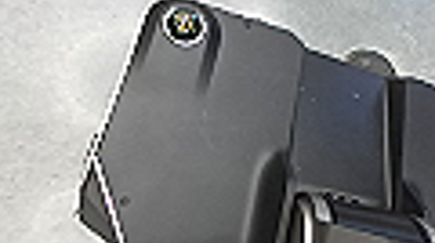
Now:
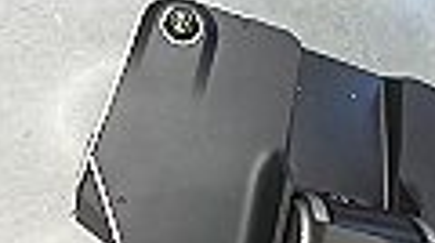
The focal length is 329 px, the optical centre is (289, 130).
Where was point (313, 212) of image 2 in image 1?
[316, 212]
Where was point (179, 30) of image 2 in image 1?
[183, 30]
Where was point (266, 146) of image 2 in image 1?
[269, 146]
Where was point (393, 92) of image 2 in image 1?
[396, 92]
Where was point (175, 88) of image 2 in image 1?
[179, 88]
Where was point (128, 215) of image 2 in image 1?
[132, 217]
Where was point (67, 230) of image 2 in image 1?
[70, 229]
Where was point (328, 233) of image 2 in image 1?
[331, 233]
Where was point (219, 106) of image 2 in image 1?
[222, 107]
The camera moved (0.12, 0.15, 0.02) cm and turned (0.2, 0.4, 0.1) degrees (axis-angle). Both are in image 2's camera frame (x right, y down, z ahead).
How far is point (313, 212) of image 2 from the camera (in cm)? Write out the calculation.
In image 1: (316, 212)
Lens distortion: small
Without the rotation = (316, 212) rotated by (-0.2, -0.4, -0.1) degrees = (314, 213)
Disparity in x = 314 - 313 = 1 px, too small to triangulate
Depth ~ 35.1 cm
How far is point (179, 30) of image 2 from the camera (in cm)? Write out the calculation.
In image 1: (183, 30)
Lens distortion: small
Without the rotation = (183, 30) rotated by (-0.2, -0.4, -0.1) degrees = (180, 31)
Disparity in x = 180 - 179 = 1 px, too small to triangulate
Depth ~ 41.5 cm
